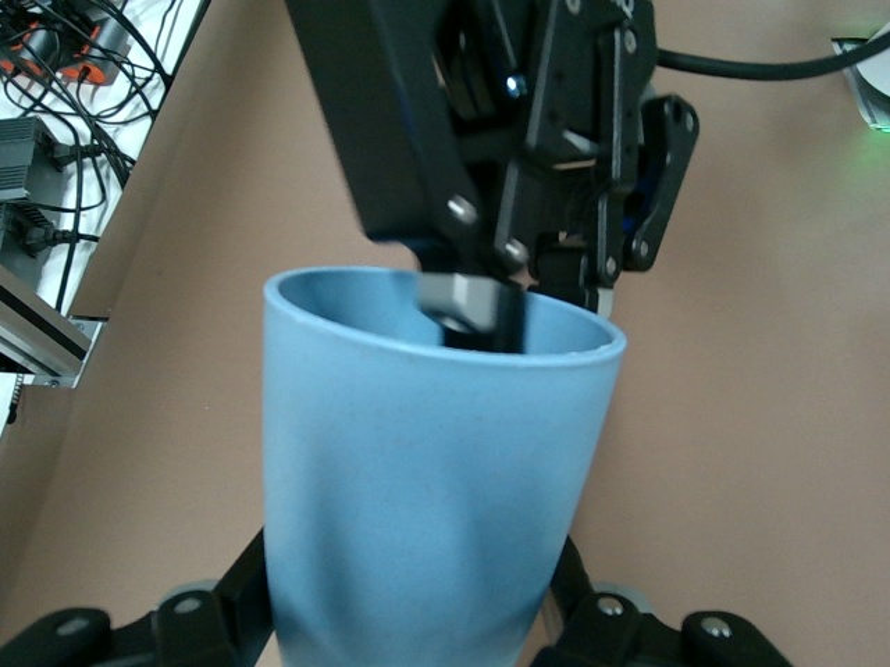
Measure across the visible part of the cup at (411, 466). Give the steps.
Real size ≈ 6.8 cm
Opposite edges: (264, 466), (588, 466)
Apparent size = 588 - 264 = 324 px
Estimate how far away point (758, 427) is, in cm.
46.8
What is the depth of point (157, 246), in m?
0.527
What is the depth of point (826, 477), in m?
0.450
